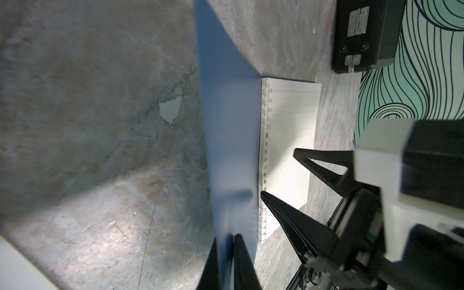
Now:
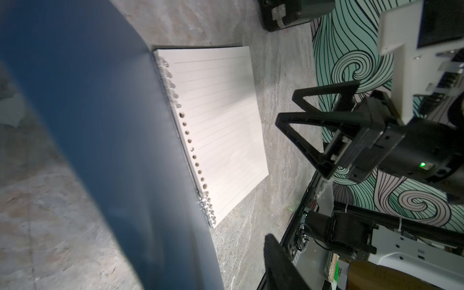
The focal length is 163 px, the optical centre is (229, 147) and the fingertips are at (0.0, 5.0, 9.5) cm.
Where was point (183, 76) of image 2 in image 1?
[276, 102]
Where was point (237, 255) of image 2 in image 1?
[266, 274]
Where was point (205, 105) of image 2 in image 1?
[282, 130]
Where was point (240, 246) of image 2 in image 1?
[270, 266]
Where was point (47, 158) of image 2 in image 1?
[179, 154]
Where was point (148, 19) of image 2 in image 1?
[264, 50]
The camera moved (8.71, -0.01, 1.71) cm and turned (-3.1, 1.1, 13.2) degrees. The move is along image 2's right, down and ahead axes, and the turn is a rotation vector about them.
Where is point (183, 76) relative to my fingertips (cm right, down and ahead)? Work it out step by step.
Same point in image 1: (276, 102)
Lens distortion: small
Corrected for the turn = (276, 102) rotated by (3.1, -1.1, -13.2) degrees = (261, 83)
Shift in x = 261 − 183 = 78 px
Pixels from centre = 261 − 229 = 32 px
Depth = (focal length × move right − pixels from centre × move ahead) / shift = (163 × 8.71 − 32 × 1.71) / 78 = (1419.73 − 54.72) / 78 = 1365.01 / 78 = 17.5 cm
Right of the camera ≈ -5.0 cm
Down from the camera ≈ -7.2 cm
From the fingertips = (right, down, depth) − fingertips = (-5.0, -7.2, 17.5) − (0.0, 5.0, 9.5) = (-5.0, -12.2, 8.0) cm
Between the fingers? no
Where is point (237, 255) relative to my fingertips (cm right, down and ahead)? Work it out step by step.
Same point in image 1: (266, 274)
Lens distortion: small
Corrected for the turn = (266, 274) rotated by (3.1, -1.1, -13.2) degrees = (287, 249)
Shift in x = 287 − 237 = 50 px
Pixels from centre = 287 − 229 = 58 px
Depth = (focal length × move right − pixels from centre × move ahead) / shift = (163 × 8.71 − 58 × 1.71) / 50 = (1419.73 − 99.18) / 50 = 1320.55 / 50 = 26.4 cm
Right of the camera ≈ 1.4 cm
Down from the camera ≈ 16.4 cm
From the fingertips = (right, down, depth) − fingertips = (1.4, 16.4, 26.4) − (0.0, 5.0, 9.5) = (1.4, 11.4, 16.9) cm
Between the fingers? no
